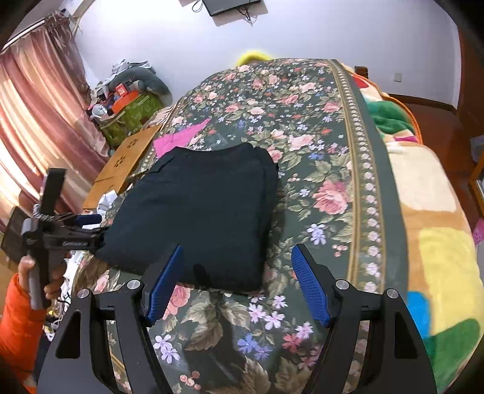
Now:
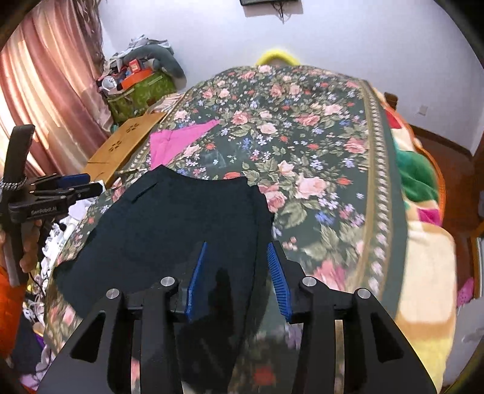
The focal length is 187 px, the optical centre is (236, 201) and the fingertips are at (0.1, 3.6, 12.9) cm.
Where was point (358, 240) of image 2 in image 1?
[347, 162]
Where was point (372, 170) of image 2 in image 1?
[347, 119]
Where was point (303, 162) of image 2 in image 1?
[290, 127]
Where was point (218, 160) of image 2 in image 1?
[221, 140]
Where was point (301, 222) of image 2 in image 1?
[298, 163]
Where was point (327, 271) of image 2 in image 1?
[328, 187]
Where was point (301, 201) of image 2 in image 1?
[295, 151]
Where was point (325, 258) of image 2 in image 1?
[324, 180]
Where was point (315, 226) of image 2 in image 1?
[310, 162]
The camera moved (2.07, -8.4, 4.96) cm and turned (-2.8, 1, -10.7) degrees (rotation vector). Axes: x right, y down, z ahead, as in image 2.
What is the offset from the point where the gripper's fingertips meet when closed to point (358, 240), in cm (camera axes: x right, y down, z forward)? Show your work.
Match in image 1: (347, 162)
Lens distortion: too large to triangulate
Depth ~ 18.4 cm
Right of the camera ~ 14.5 cm
Down from the camera ~ 4.7 cm
From the fingertips = (right, down, depth) - fingertips = (14.5, 4.7, 18.4) - (0.1, 3.6, 12.9) = (14.4, 1.1, 5.5) cm
Between the fingers? no
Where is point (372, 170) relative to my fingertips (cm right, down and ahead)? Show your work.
Match in image 1: (347, 119)
Lens distortion: too large to triangulate
Depth ~ 24.7 cm
Right of the camera ~ 22.5 cm
Down from the camera ~ -5.1 cm
From the fingertips = (right, down, depth) - fingertips = (22.5, -5.1, 24.7) - (0.1, 3.6, 12.9) = (22.4, -8.7, 11.8) cm
Between the fingers? no
